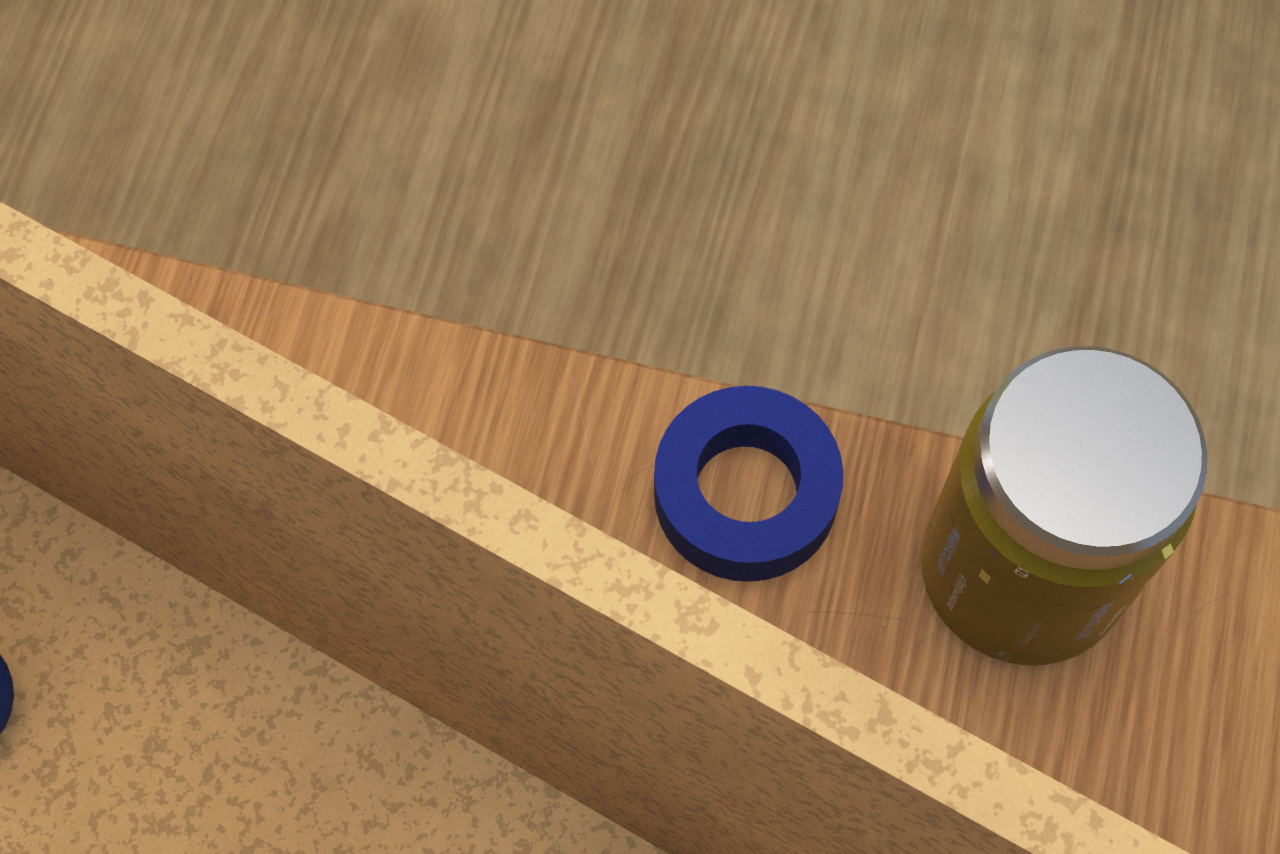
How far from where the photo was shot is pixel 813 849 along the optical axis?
438 mm

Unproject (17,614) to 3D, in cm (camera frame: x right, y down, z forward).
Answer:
(-19.1, 5.7, 58.2)

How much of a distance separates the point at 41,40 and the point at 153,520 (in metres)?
1.08

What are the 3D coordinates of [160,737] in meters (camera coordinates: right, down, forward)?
(-0.143, 0.093, 0.567)

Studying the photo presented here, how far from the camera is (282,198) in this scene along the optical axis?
1.45 metres

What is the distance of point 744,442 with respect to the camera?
602 mm

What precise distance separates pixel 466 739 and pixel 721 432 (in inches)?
4.78

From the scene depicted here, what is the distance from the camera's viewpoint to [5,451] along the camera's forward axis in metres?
0.57

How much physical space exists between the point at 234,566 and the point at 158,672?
6.7 centimetres

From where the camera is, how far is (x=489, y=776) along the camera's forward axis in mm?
563

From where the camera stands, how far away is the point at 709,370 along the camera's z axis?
1.39m

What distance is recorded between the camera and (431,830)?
0.56 meters

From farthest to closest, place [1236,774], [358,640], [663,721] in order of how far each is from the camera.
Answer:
1. [1236,774]
2. [358,640]
3. [663,721]

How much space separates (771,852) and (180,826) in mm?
190

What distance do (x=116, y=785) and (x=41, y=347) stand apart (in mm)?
191

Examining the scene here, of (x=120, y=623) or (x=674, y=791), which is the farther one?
(x=120, y=623)

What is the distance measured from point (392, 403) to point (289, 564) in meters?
0.14

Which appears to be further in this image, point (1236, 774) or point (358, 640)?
point (1236, 774)

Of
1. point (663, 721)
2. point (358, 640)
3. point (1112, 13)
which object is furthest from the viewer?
point (1112, 13)

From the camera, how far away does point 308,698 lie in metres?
0.57

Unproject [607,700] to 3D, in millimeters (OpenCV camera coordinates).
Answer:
(-7, 60, 419)

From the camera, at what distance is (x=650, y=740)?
0.43 m

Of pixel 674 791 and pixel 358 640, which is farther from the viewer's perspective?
pixel 358 640
